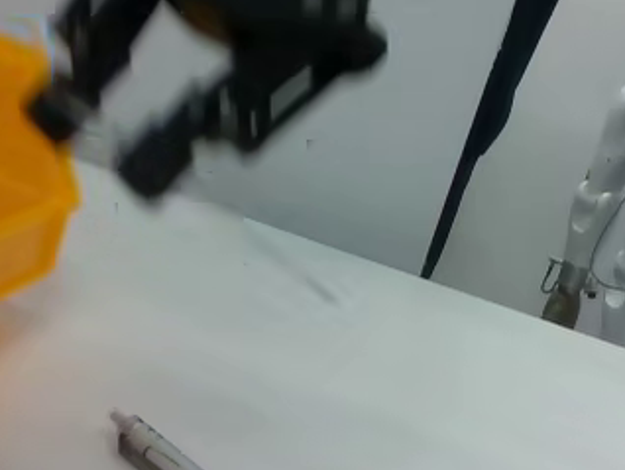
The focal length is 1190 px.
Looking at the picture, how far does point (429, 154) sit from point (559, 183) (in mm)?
1885

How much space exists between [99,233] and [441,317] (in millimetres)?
219

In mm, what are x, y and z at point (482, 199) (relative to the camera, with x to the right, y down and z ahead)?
(389, -81, 2745)

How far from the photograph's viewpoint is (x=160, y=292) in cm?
64.3

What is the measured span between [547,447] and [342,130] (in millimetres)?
363

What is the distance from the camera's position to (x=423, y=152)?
2.917 ft

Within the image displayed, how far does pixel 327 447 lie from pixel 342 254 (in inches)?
12.98

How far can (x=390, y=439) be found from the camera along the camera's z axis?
54.3 cm

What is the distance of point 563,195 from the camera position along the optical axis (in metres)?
2.718

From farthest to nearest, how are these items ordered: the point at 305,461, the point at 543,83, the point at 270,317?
1. the point at 543,83
2. the point at 270,317
3. the point at 305,461

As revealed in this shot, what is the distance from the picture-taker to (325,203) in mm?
907

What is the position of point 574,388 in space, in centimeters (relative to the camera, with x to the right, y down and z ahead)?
(15.2, 8.9, 69.8)

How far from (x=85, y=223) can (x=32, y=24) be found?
9.81 inches

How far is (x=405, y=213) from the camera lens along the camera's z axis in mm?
902

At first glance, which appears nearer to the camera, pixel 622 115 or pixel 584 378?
pixel 584 378

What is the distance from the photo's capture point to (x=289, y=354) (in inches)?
23.95

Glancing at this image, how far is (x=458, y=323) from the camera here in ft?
2.467

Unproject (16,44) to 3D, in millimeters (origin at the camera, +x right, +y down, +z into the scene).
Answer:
(-130, -84, 526)

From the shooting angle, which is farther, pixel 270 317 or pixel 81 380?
pixel 270 317

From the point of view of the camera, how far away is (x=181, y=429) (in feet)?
1.598

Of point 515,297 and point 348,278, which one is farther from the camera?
point 515,297

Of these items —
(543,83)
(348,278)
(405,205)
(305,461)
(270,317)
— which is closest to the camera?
(305,461)

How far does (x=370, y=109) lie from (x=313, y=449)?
0.424m
